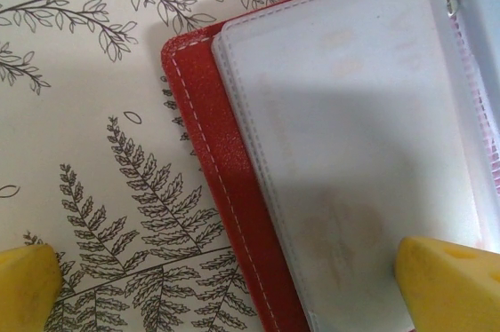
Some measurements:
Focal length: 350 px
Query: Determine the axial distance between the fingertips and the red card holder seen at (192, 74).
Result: About 0.016 meters.
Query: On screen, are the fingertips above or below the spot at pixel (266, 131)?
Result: Below.
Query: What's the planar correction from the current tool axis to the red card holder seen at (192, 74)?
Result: Left 0.008 meters, up 0.046 meters.
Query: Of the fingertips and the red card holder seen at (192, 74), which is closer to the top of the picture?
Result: The red card holder seen at (192, 74).
